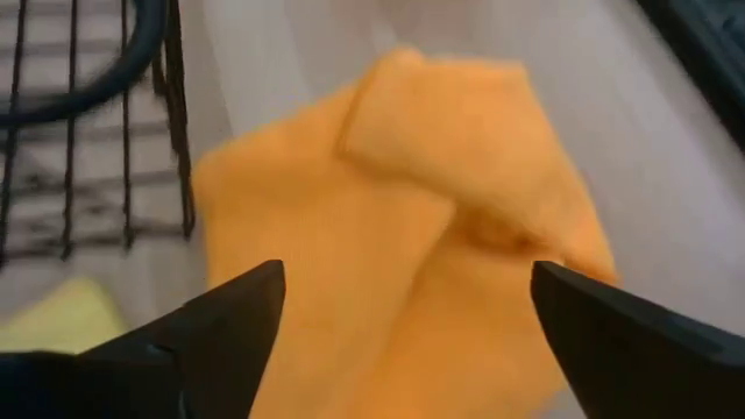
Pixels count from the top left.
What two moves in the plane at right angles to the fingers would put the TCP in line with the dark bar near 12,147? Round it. 18 centimetres left and 2 centimetres up
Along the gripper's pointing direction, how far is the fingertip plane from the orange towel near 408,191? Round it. 8 centimetres
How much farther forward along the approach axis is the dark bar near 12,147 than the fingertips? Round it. 8 centimetres
